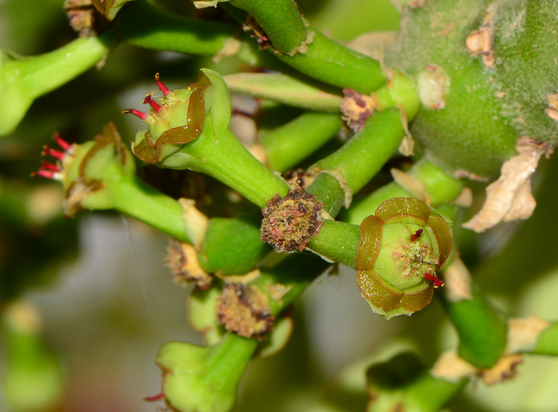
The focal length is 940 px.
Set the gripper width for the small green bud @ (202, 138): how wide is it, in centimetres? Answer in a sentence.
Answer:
To grasp the small green bud @ (202, 138), the gripper must open about 0.5 centimetres.
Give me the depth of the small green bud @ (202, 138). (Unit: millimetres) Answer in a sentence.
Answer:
The camera is separated from the small green bud @ (202, 138) by 55 millimetres.
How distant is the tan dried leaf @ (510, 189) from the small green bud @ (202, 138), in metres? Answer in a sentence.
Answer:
The tan dried leaf @ (510, 189) lies at a distance from the small green bud @ (202, 138) of about 0.022 metres.
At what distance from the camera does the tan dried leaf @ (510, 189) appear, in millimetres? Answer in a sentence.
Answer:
From where the picture was taken, the tan dried leaf @ (510, 189) is about 64 millimetres away.
